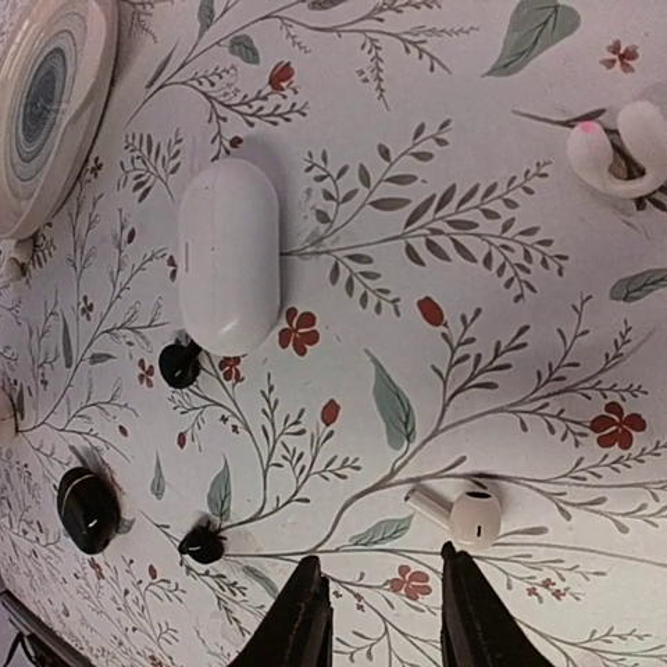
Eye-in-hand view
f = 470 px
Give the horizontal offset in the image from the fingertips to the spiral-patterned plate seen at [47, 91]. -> Close to 20.9 cm to the left.
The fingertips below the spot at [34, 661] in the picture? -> No.
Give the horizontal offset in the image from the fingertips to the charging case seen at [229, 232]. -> Close to 4.7 cm to the left.
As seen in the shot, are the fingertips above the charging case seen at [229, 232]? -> No.
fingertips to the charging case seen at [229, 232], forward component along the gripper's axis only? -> It's 7.8 cm.
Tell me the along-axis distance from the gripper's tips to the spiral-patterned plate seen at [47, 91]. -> Estimated 20.4 cm.
